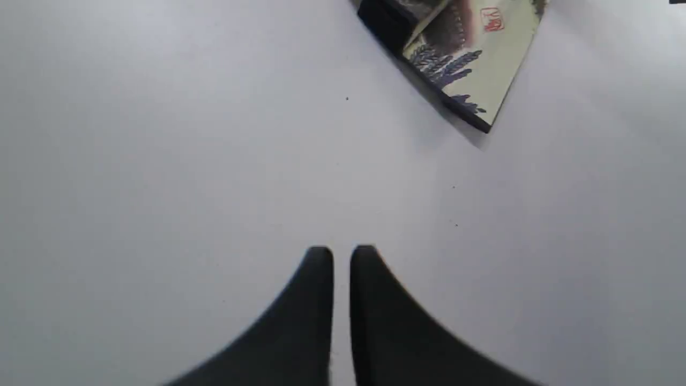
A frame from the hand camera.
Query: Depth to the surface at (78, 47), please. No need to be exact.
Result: 20 centimetres.
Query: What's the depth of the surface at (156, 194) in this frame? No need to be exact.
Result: 20 centimetres.
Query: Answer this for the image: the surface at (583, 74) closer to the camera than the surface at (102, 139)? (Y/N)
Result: N.
